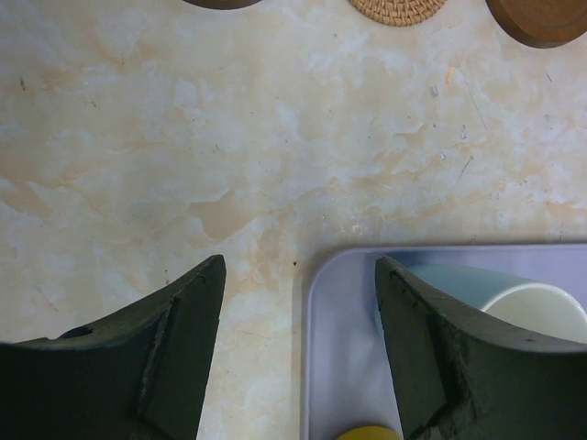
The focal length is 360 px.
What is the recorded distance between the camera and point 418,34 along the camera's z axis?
0.839 ft

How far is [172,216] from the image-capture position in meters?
0.225

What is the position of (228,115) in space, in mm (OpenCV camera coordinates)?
(-45, -68, 229)

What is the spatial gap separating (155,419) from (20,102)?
0.209m

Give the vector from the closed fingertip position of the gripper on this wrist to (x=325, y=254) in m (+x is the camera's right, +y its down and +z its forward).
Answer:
(0.018, 0.004, 0.100)

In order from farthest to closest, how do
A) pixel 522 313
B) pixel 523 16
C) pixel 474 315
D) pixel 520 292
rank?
pixel 523 16
pixel 522 313
pixel 520 292
pixel 474 315

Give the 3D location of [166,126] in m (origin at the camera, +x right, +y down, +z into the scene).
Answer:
(-0.082, -0.058, 0.221)

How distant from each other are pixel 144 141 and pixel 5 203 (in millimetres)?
85

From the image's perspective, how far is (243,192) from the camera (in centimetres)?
23.4

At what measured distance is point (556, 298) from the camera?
0.549ft

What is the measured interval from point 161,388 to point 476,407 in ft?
0.223

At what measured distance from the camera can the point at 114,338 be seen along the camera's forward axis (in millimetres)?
69

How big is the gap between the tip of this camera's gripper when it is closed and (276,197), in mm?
97

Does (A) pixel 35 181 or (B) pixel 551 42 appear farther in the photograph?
(B) pixel 551 42

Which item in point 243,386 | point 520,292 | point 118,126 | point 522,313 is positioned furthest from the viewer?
point 243,386

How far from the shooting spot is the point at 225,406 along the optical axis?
9.41 inches

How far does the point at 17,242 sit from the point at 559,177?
0.390 m

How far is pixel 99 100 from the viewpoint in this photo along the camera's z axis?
0.212 metres

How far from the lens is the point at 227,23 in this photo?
0.226 meters

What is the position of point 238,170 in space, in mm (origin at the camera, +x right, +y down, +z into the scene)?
(-38, -33, 233)

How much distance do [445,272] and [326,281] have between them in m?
0.077

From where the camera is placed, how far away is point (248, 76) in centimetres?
23.1

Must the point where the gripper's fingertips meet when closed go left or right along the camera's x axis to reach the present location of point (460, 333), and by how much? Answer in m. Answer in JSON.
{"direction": "right", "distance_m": 0.033}

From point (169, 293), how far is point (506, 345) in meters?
0.084

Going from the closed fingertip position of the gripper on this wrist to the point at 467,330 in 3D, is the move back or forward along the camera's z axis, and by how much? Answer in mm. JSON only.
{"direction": "back", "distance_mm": 73}
